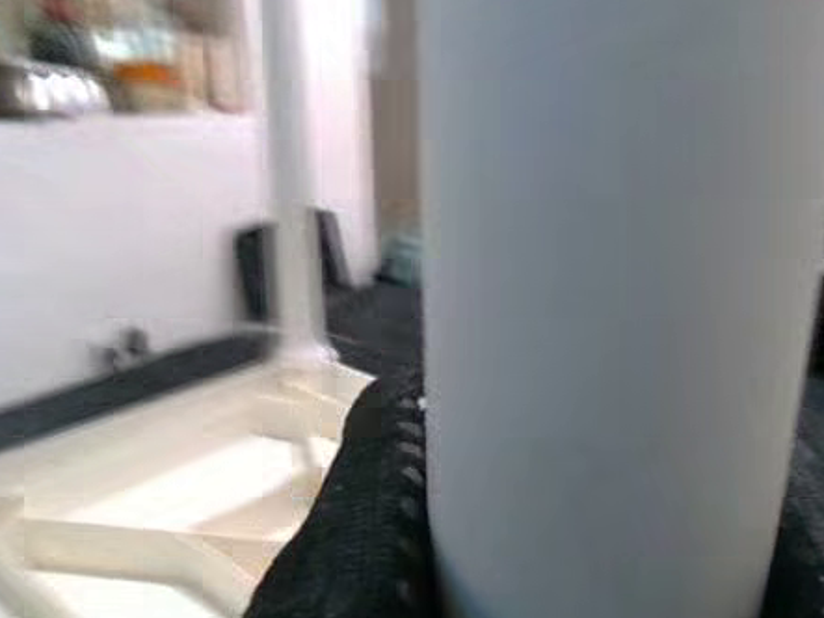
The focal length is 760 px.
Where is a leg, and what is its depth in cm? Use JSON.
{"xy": [633, 373], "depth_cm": 5.4}
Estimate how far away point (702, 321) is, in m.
0.054
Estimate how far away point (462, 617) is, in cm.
6.3
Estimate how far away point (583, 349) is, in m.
0.054
